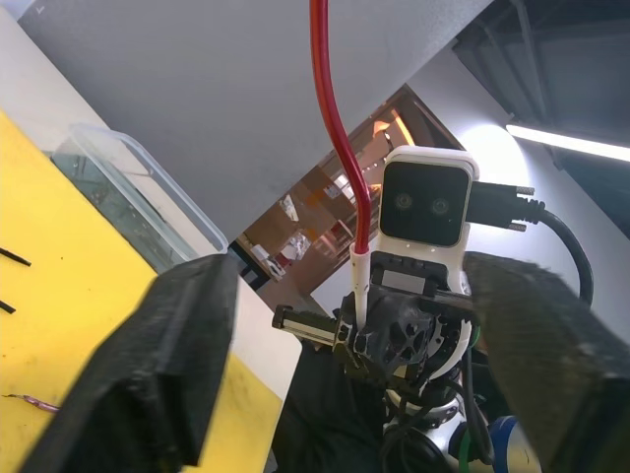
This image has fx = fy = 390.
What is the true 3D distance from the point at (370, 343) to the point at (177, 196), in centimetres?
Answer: Around 45.5 cm.
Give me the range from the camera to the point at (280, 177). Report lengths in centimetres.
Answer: About 85.5 cm.
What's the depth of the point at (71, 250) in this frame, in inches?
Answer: Maybe 12.9 in.
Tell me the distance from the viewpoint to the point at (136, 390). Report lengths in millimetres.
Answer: 56 mm from the camera.
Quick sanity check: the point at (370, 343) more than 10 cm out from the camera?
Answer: yes
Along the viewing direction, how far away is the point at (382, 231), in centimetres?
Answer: I'd say 20.7 cm.
